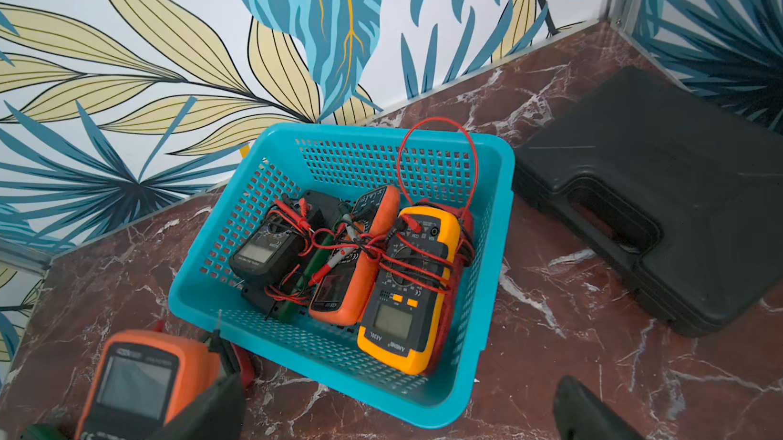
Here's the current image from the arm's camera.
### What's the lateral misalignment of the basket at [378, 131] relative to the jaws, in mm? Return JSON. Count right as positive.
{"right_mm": -21}

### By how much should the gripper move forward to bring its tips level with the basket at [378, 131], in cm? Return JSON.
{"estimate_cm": 33.3}

